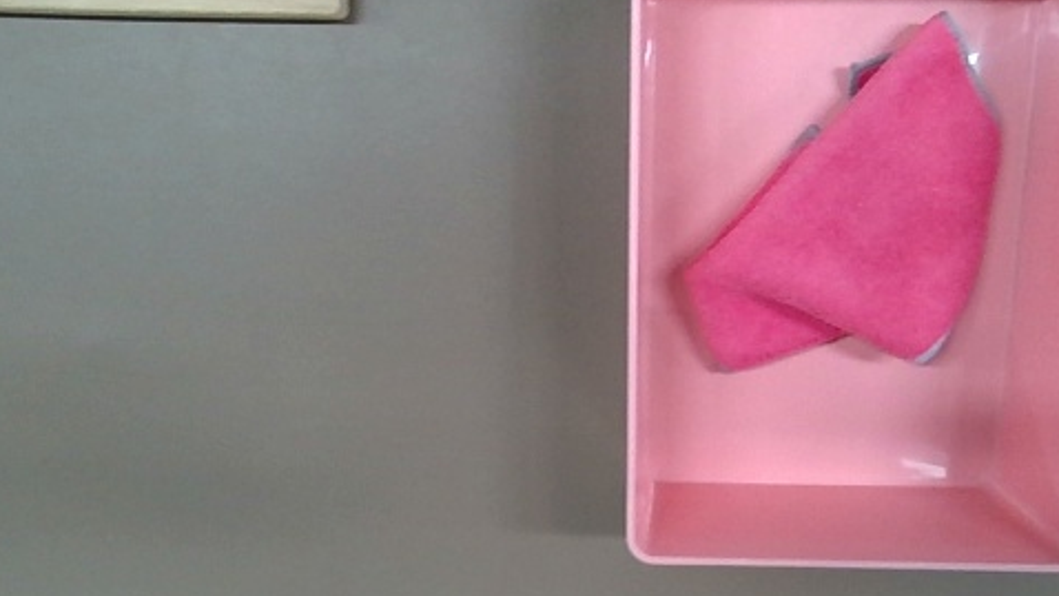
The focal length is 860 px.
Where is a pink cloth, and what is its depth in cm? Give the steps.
Location: (860, 240)
Edge pixels: (756, 364), (991, 111)
Size in pixels = sqrt((991 - 756)^2 + (364 - 111)^2) = 345 px
Physical size ≈ 19.4 cm
Distance from the camera = focal length * physical size / size in pixels = 860 * 19.4 / 345 = 48.4 cm
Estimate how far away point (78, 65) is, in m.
0.519
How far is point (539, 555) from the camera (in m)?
0.569
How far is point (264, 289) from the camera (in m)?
0.542
